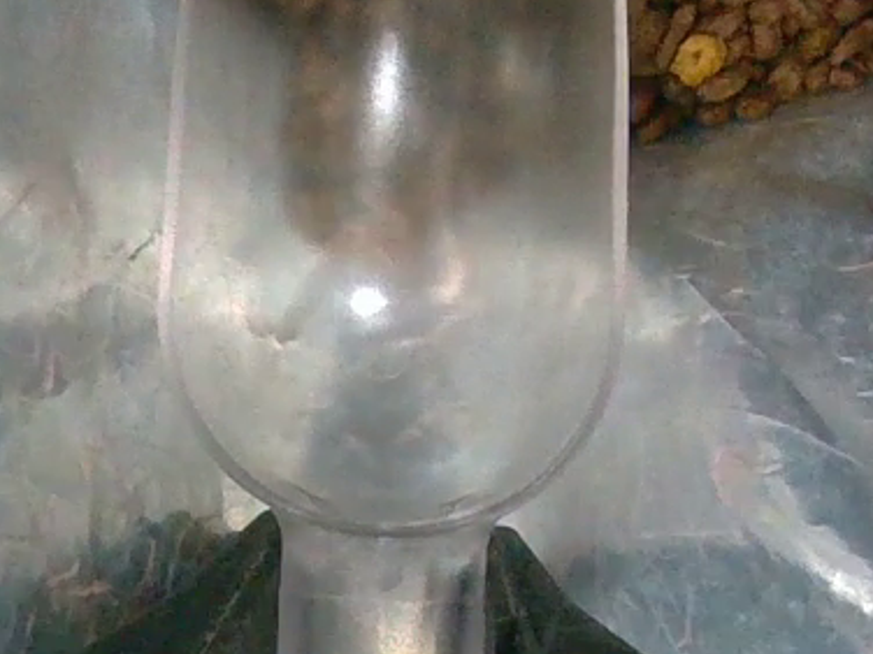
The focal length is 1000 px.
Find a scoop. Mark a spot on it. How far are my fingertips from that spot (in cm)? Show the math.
Where the fingertips would meet: at (386, 539), depth ≈ 14.9 cm
Scoop: at (398, 105), depth ≈ 13.7 cm
Ahead = object depth − fingertip depth = 13.7 − 14.9 = -1.2 cm
Right of the fingertips ≈ 0.2 cm
Down from the fingertips ≈ -6.1 cm
Straight-line distance = √(ahead² + right² + down²) = √((-1.2)² + 0.2² + (-6.1)²) = 6.2 cm
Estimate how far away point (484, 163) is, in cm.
13.8
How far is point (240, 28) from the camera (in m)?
0.13
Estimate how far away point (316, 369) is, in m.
0.14
